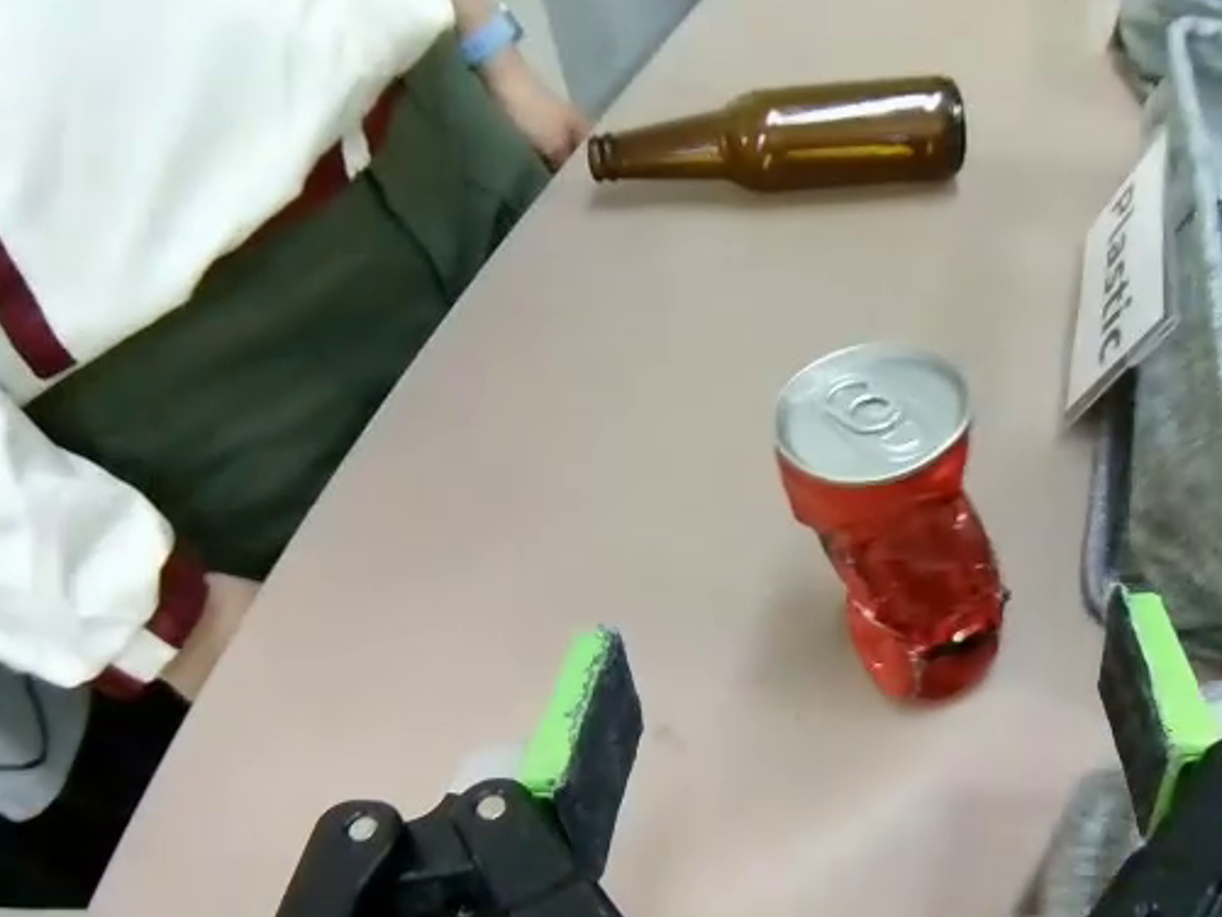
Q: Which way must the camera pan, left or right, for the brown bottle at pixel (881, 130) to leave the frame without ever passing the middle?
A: Left
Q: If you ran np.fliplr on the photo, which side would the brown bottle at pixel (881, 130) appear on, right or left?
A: Left
